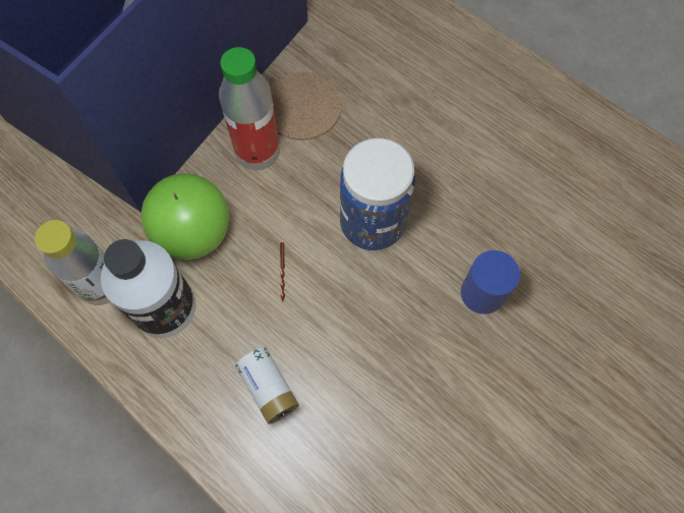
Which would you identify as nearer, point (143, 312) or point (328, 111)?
point (143, 312)

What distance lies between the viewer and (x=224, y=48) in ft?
2.133

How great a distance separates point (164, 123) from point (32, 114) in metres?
0.123

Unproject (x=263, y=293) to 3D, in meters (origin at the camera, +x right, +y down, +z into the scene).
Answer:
(-0.078, 0.037, 0.652)

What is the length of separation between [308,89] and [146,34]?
23.6 centimetres

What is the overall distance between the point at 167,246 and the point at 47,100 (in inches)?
6.39

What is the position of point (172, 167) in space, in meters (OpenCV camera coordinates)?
(-0.178, -0.093, 0.689)

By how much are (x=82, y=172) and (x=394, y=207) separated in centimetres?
34.5

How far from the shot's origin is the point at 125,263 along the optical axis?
51.9 centimetres

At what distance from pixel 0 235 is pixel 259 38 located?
1.112ft

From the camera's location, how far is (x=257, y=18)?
0.673 meters

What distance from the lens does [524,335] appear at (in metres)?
0.638

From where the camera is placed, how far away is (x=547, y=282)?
65.8cm

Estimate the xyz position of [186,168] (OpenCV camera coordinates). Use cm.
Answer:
(-16.6, -9.4, 70.4)

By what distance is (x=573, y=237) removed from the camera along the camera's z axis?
0.675m

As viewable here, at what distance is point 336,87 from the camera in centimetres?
74.2

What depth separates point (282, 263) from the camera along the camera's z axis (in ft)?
2.162

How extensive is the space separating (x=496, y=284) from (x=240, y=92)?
285 millimetres

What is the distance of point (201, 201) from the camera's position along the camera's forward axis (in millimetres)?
608
